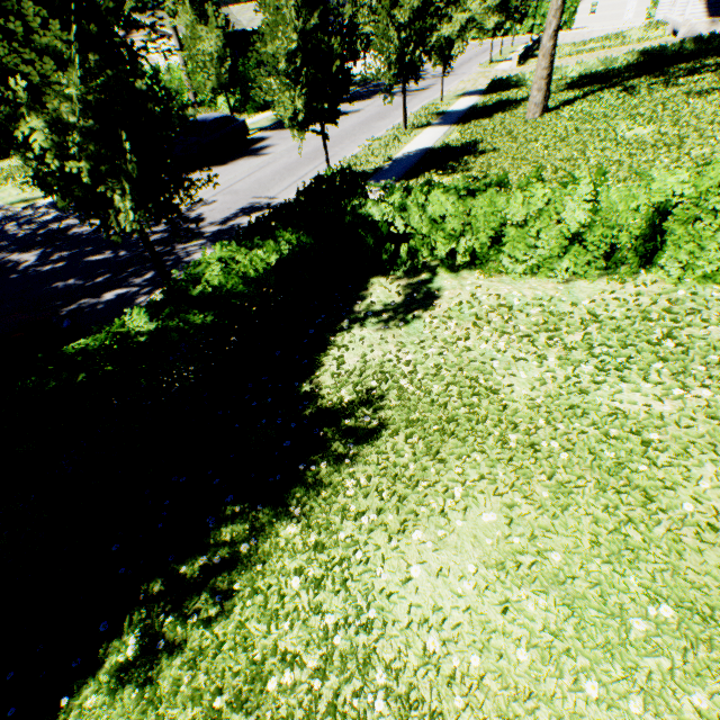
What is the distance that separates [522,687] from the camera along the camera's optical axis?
265 cm

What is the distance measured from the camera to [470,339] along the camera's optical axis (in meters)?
5.69

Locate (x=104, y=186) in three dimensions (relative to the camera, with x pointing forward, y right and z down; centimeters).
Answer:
(545, -387, -263)

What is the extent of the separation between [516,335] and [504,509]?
2.78 metres

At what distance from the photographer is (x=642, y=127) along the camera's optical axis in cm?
1166

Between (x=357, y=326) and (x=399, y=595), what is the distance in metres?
4.40

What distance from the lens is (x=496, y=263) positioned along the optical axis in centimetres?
722

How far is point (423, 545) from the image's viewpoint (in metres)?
3.52

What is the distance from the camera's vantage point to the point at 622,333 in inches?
199

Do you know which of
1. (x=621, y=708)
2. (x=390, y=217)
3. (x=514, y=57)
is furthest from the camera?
(x=514, y=57)

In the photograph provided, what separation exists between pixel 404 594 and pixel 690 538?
8.34ft

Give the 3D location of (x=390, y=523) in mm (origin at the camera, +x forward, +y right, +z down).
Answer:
(3764, 323, 1711)

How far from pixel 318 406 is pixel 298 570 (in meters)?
2.21

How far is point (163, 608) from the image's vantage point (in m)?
3.61

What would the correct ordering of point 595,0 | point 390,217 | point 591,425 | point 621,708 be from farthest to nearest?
point 595,0 → point 390,217 → point 591,425 → point 621,708

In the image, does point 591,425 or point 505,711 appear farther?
point 591,425

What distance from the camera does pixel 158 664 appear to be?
3.29 meters

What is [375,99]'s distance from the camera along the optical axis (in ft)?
87.0

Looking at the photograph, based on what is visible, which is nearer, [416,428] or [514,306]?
[416,428]

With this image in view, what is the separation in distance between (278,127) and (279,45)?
15.0m

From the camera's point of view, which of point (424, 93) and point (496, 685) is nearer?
point (496, 685)

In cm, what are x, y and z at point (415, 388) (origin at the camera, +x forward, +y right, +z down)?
(505, 78, 40)

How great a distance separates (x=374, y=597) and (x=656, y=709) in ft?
6.72
